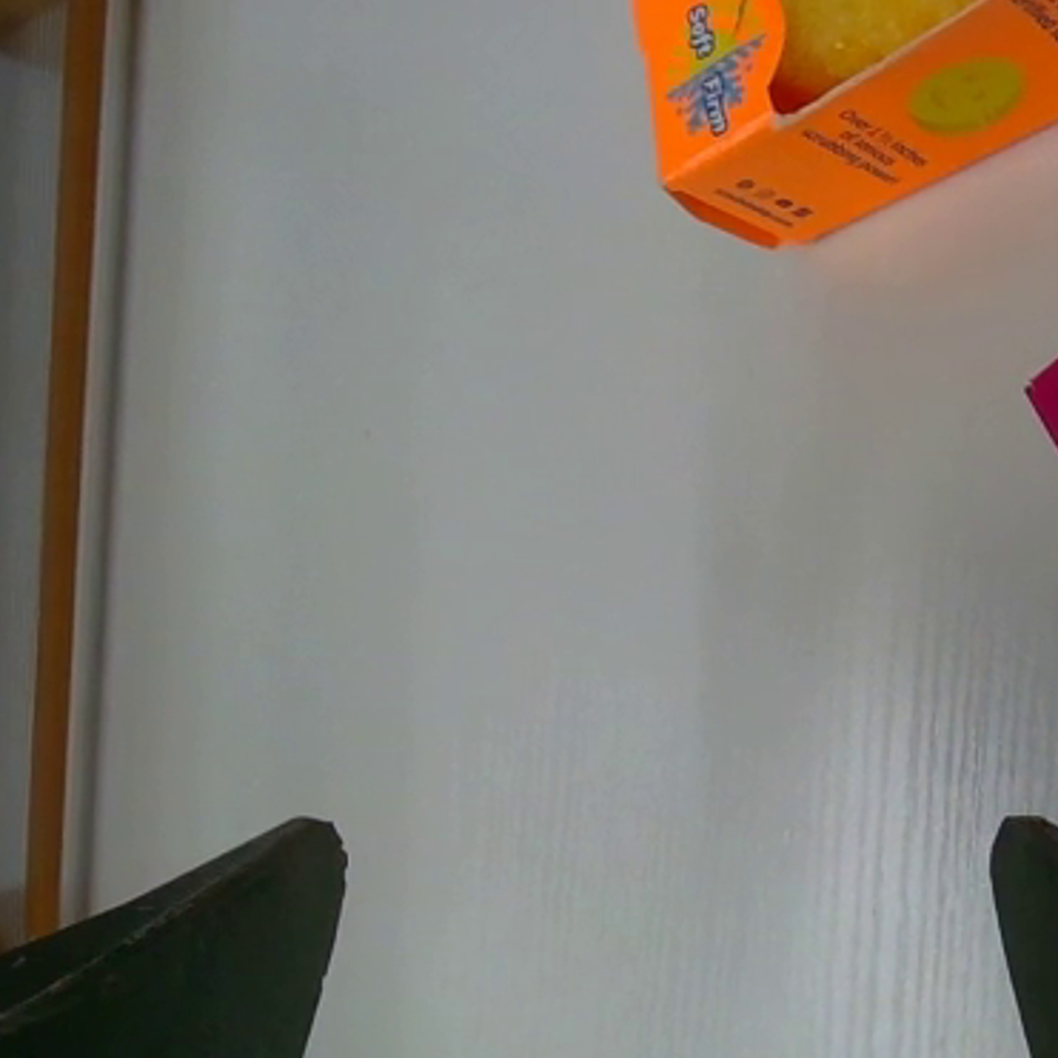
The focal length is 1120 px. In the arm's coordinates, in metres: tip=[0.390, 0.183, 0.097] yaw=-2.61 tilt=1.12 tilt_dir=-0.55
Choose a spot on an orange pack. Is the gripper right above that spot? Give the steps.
Orange pack: pixel (1016, 64)
Going straight down, the gripper lands at: (966, 814)
Error right in the image ≈ 0.025 m
Error up in the image ≈ 0.120 m
Image right, in the arm's axes = (cos(yaw), sin(yaw)) = (cos(-2.61), sin(-2.61)) = (-0.862, -0.507)
Image up, in the arm's axes = (-sin(yaw), cos(yaw)) = (0.507, -0.862)
Move = error right * image right + error up * image up = 0.025 * (-0.862, -0.507) + 0.120 * (0.507, -0.862) = (0.039, -0.116) m
New position = tip + move = (0.390, 0.183) + (0.039, -0.116) = (0.429, 0.067) m
Distance to move = sqrt(0.039^2 + (-0.116)^2) = 0.122 m
Lined up (within 0.02 m)? 0.122 >= 0.02, so no
